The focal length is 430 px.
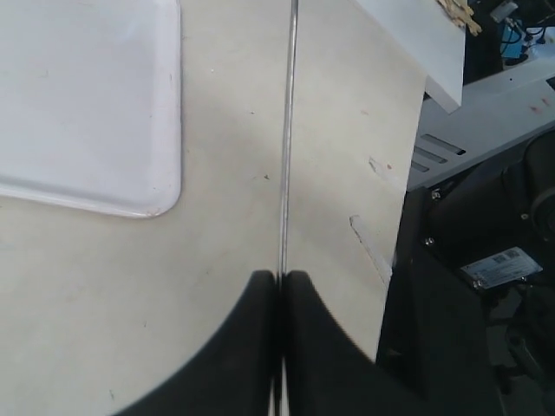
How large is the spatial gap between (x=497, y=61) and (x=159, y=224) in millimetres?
1427

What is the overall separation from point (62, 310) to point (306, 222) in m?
0.203

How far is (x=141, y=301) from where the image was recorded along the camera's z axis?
254mm

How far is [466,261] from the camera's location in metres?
0.417

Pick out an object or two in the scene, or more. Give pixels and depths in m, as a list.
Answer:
- rod [288,131]: 0.423 m

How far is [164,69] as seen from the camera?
1.179ft

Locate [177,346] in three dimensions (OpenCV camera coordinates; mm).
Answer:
(-58, 93, 253)

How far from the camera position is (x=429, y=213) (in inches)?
17.33

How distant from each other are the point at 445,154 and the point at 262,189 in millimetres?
1380

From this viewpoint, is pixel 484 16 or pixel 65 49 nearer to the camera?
pixel 65 49

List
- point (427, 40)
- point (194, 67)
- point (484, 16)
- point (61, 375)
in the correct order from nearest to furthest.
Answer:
point (61, 375) → point (194, 67) → point (427, 40) → point (484, 16)

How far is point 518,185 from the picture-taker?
36.4cm

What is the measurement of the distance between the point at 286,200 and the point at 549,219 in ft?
0.676

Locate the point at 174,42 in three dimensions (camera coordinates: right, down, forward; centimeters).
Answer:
(-9.0, -13.0, 38.2)

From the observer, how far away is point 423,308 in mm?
386

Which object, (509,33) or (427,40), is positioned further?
(509,33)

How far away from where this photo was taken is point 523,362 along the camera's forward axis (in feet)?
1.434

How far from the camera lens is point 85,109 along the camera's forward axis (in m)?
0.297
